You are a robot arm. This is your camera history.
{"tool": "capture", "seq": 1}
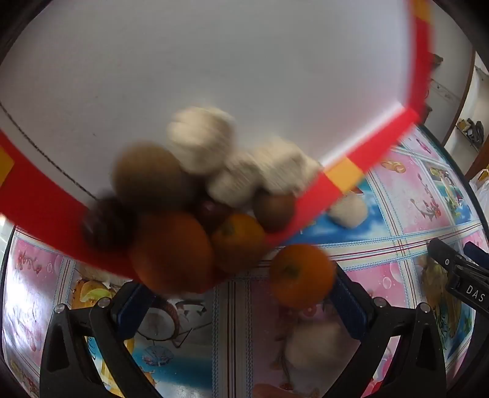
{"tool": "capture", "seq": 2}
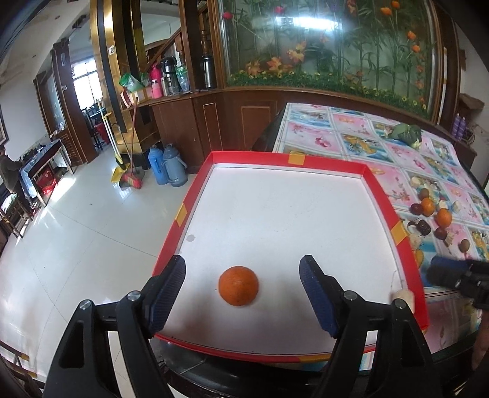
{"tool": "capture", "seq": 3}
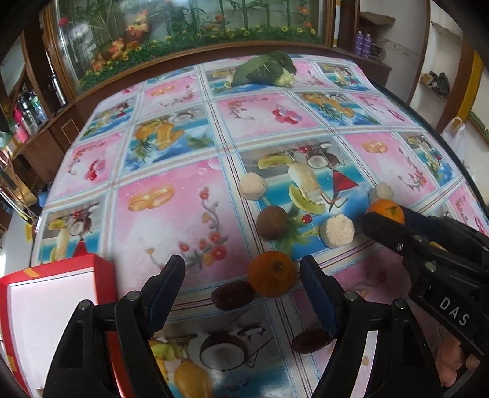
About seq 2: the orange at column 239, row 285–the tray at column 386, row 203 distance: 21.7 centimeters.
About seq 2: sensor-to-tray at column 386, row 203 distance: 20.1 centimeters.
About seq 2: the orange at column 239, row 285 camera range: 13.4 centimeters.
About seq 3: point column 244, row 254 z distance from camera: 14.1 centimeters.
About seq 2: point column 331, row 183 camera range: 26.4 centimeters.
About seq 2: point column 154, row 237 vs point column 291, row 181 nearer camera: Point column 291, row 181.
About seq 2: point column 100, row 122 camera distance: 261.7 centimeters.
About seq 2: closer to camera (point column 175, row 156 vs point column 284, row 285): Point column 284, row 285.
